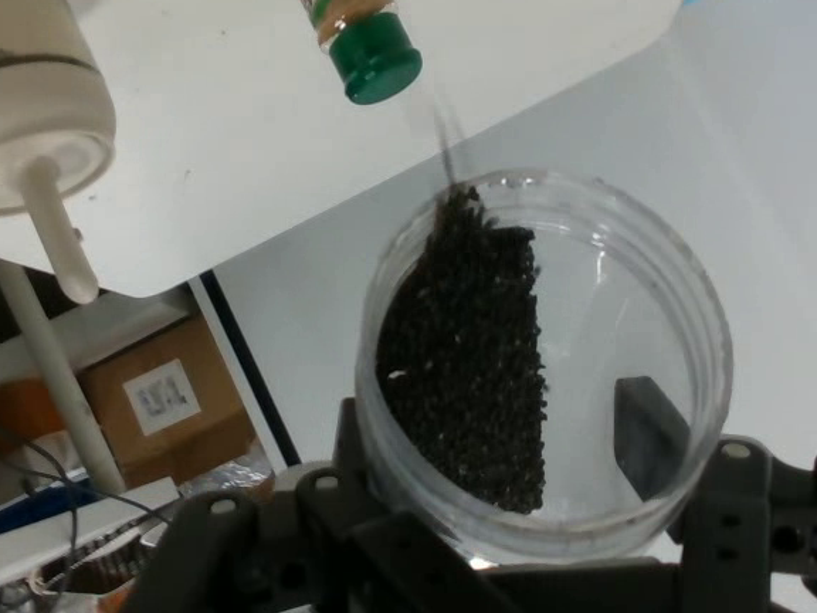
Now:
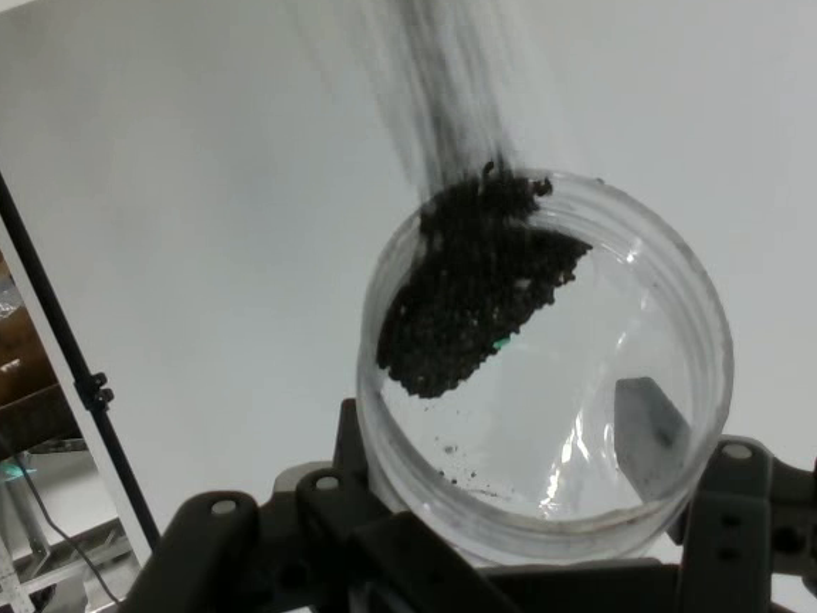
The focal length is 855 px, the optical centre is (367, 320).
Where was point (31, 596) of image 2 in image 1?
out of view
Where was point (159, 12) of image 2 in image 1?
[386, 212]
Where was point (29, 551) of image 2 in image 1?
out of view
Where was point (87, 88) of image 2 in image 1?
[326, 285]
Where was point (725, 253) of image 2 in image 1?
out of view
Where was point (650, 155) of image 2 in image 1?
out of view
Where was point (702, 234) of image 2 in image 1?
out of view
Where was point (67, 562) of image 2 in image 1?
out of view
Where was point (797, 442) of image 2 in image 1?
out of view
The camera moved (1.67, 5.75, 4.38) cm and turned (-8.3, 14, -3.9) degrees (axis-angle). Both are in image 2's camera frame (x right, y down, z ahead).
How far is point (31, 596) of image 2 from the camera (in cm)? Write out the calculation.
Match in image 1: out of view, so can't triangulate
Estimated depth ~ 400.4 cm
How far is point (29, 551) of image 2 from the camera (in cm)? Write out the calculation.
Match in image 1: out of view, so can't triangulate
Estimated depth ~ 395.6 cm
